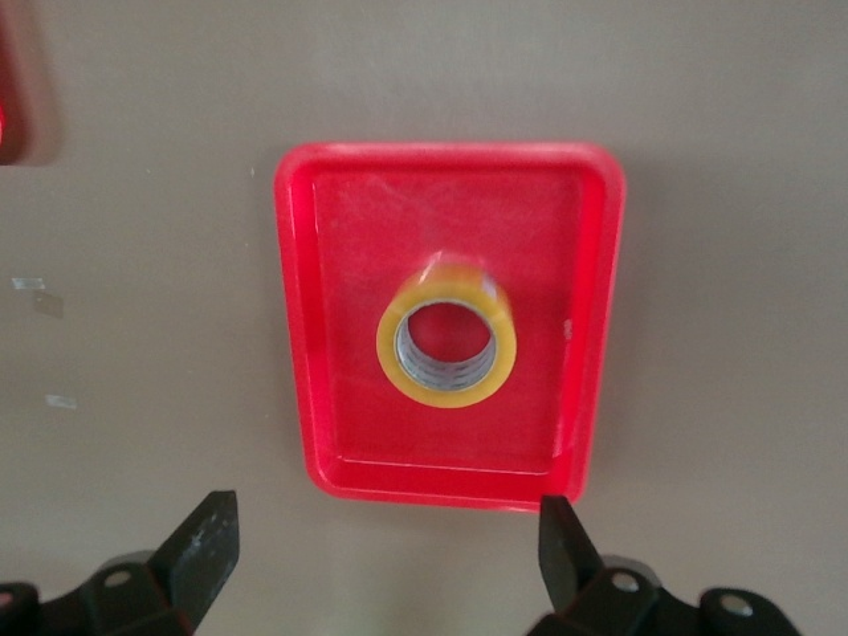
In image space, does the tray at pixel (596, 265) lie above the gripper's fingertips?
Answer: Yes.
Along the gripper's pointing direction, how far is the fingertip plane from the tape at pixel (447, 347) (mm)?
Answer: 304 mm.
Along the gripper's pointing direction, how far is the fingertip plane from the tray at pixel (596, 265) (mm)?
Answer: 248 mm.
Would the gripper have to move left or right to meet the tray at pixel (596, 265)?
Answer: Right.
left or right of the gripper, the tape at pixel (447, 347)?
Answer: Right.
